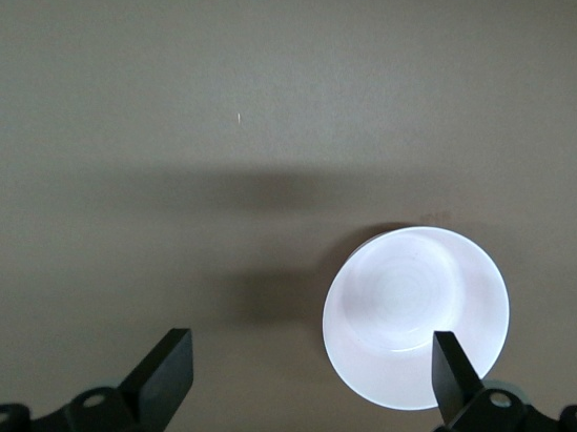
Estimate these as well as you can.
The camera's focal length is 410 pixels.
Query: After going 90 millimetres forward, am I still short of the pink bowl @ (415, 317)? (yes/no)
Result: Yes.
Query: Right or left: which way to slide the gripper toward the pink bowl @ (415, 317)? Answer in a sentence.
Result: Relative to the end effector, the pink bowl @ (415, 317) falls on the right.
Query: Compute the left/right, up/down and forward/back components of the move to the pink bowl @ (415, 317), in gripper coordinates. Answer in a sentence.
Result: The fingertips will meet the pink bowl @ (415, 317) after a gripper-frame move of 66 millimetres right, 48 millimetres down and 131 millimetres forward.
